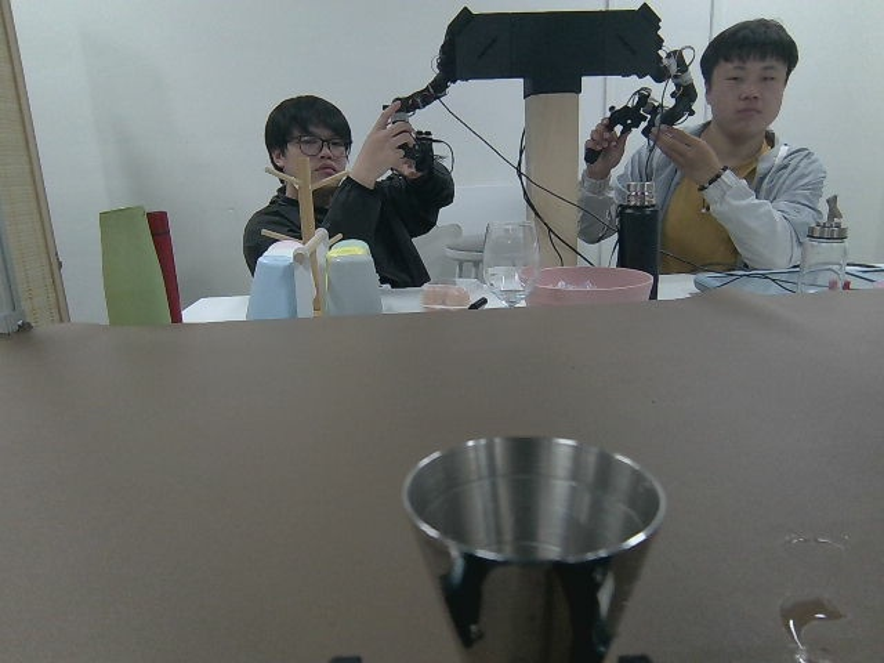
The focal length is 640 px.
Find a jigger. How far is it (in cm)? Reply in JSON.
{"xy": [535, 525], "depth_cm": 14.1}
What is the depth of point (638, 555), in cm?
10.7
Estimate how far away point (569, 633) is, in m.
0.106
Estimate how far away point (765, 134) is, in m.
1.648
